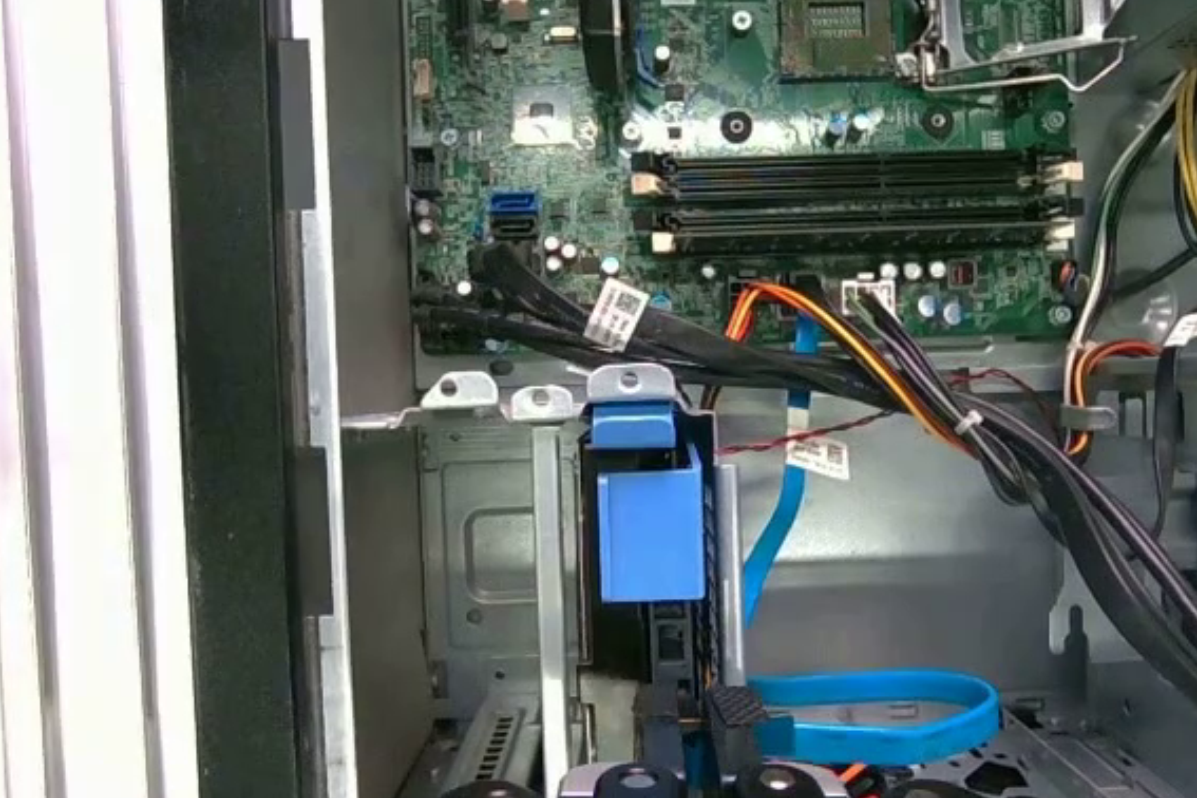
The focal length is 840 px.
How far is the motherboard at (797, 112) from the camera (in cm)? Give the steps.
Actual size ≈ 24.6 cm
Endpoints: (410, 112), (1069, 112)
Apparent size = 1069 - 410 = 659 px
Distance = focal length · actual size / apparent size = 840 · 24.6 / 659 = 31.4 cm
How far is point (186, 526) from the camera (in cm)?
15.2
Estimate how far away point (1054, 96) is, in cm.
31.2
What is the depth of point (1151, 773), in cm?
28.0
